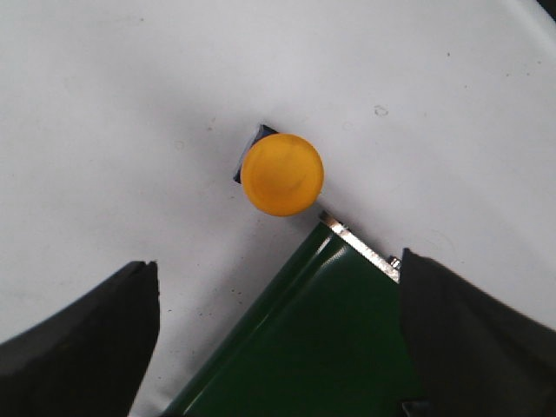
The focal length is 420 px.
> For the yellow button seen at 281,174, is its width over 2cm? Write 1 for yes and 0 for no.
1
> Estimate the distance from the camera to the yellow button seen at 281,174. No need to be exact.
19cm
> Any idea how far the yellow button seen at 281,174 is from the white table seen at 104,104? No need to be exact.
12cm
